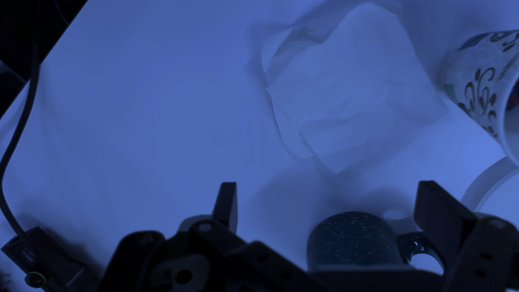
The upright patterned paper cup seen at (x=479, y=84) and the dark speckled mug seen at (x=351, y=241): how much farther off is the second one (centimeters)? 7
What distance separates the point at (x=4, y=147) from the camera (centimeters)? 34
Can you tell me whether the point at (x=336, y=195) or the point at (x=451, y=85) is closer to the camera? point at (x=451, y=85)
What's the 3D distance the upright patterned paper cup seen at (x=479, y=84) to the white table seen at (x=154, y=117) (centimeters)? 26
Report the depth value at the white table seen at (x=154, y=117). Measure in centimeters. 32
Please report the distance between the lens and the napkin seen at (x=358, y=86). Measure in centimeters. 29
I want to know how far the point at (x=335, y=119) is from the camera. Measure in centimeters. 30
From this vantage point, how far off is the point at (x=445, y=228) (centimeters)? 13
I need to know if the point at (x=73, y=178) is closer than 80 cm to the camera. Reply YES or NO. YES
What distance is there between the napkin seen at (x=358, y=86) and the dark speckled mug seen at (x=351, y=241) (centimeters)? 13
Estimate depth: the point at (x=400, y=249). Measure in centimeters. 33
